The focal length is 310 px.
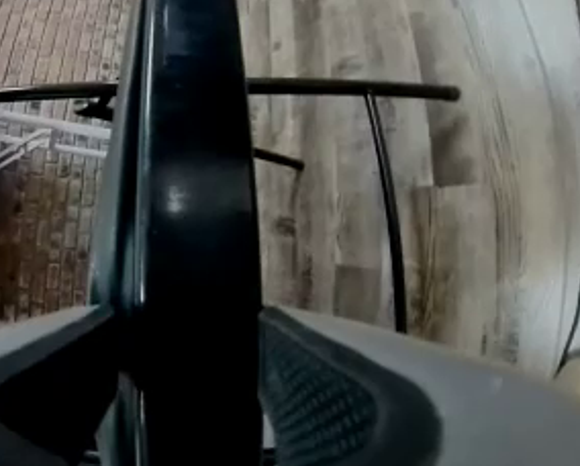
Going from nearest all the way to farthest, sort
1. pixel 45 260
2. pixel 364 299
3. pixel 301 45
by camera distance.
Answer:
1. pixel 364 299
2. pixel 301 45
3. pixel 45 260

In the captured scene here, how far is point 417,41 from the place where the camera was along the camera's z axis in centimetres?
50.9

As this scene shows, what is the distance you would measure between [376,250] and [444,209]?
14.2 cm

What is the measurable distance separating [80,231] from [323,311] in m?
1.023

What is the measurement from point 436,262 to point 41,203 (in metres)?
1.290

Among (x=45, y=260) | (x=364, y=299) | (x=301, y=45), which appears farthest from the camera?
(x=45, y=260)

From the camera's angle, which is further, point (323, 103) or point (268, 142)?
point (268, 142)

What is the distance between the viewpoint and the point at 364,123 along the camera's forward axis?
60.5 centimetres

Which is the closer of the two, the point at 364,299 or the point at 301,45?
the point at 364,299

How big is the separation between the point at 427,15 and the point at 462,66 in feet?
0.403

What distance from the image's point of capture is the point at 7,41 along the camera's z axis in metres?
0.753

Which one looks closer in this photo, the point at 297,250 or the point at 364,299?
the point at 364,299

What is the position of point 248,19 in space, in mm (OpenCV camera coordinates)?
(-99, -681, 844)

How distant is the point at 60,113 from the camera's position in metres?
0.979

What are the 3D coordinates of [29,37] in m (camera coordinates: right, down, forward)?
(-1.081, -0.809, 0.820)

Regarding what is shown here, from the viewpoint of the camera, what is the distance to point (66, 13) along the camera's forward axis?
0.915 m

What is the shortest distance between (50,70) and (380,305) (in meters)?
1.449

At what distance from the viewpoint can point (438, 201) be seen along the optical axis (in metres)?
0.520

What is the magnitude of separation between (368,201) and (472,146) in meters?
0.207

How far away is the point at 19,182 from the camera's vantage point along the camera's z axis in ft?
2.918

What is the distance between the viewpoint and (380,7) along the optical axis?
54.5cm

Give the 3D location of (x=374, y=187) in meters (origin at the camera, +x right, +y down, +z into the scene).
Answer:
(0.161, -0.082, 0.600)

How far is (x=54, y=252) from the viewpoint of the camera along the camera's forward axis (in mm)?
1024
